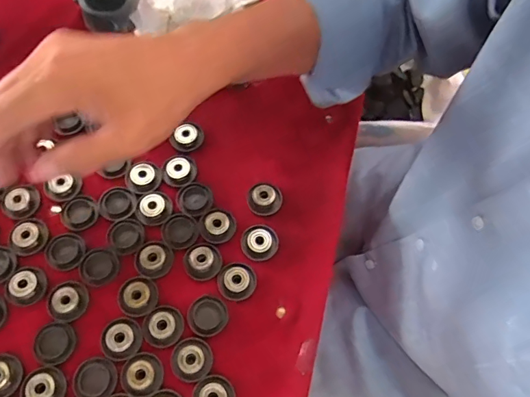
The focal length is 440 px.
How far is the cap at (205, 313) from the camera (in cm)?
37.2
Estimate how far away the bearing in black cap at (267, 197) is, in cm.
41.4
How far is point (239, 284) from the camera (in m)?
0.382
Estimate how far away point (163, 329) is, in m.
0.362
